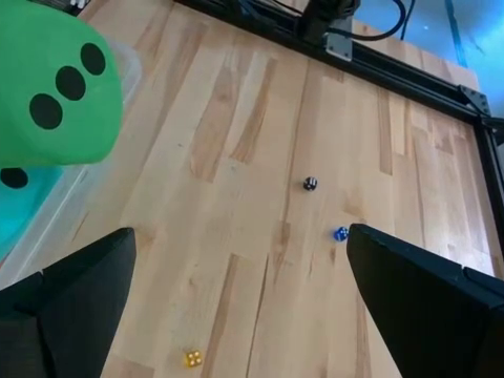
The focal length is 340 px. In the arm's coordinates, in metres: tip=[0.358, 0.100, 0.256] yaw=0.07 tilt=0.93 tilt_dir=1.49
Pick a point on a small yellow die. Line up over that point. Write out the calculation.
Small yellow die: pixel (192, 356)
Where the gripper would land: (170, 348)
Gap right in the image: about 0.022 m
Gap up in the image: about -0.007 m
Image right, in the arm's axes = (cos(yaw), sin(yaw)) = (cos(0.07), sin(0.07)) = (0.998, 0.070)
Image up, in the arm's axes = (-sin(yaw), cos(yaw)) = (-0.070, 0.998)
Move = gap right * image right + gap up * image up = 0.022 * (0.998, 0.070) + (-0.007) * (-0.070, 0.998) = (0.022, -0.005) m
Goal = tip + move = (0.358, 0.100) + (0.022, -0.005) = (0.380, 0.095) m
Distance to move = sqrt(0.022^2 + (-0.005)^2) = 0.023 m
Lined up already (within 0.02 m)? 0.023 >= 0.02, so no
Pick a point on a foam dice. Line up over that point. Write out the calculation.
Foam dice: pixel (17, 84)
Where the gripper would land: (170, 348)
Gap right in the image: about -0.095 m
Gap up in the image: about 0.072 m
Image right, in the arm's axes = (cos(yaw), sin(yaw)) = (cos(0.07), sin(0.07)) = (0.998, 0.070)
Image up, in the arm's axes = (-sin(yaw), cos(yaw)) = (-0.070, 0.998)
Move = gap right * image right + gap up * image up = -0.095 * (0.998, 0.070) + 0.072 * (-0.070, 0.998) = (-0.100, 0.065) m
Goal = tip + move = (0.358, 0.100) + (-0.100, 0.065) = (0.258, 0.165) m
Distance to move = sqrt((-0.100)^2 + 0.065^2) = 0.119 m
Lined up already (within 0.02 m)? 0.119 >= 0.02, so no
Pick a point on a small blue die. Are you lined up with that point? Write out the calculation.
Small blue die: pixel (339, 234)
Where the gripper would land: (170, 348)
Gap right in the image: about 0.206 m
Gap up in the image: about 0.140 m
Image right, in the arm's axes = (cos(yaw), sin(yaw)) = (cos(0.07), sin(0.07)) = (0.998, 0.070)
Image up, in the arm's axes = (-sin(yaw), cos(yaw)) = (-0.070, 0.998)
Move = gap right * image right + gap up * image up = 0.206 * (0.998, 0.070) + 0.140 * (-0.070, 0.998) = (0.196, 0.154) m
Goal = tip + move = (0.358, 0.100) + (0.196, 0.154) = (0.554, 0.254) m
Distance to move = sqrt(0.196^2 + 0.154^2) = 0.249 m
Lined up (within 0.02 m)? 0.249 >= 0.02, so no
